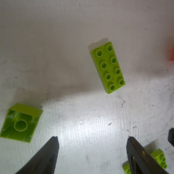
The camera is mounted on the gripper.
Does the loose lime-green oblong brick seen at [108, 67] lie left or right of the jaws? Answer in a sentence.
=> For the loose lime-green oblong brick seen at [108, 67], it's right.
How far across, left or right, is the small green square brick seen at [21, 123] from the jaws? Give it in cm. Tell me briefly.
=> 8 centimetres left.
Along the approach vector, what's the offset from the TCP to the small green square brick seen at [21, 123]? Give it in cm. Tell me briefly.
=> 2 centimetres in the pointing direction.
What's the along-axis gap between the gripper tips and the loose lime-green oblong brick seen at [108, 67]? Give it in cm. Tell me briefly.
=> Around 7 centimetres forward.
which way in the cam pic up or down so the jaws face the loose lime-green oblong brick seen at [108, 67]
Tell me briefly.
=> Looks like up.
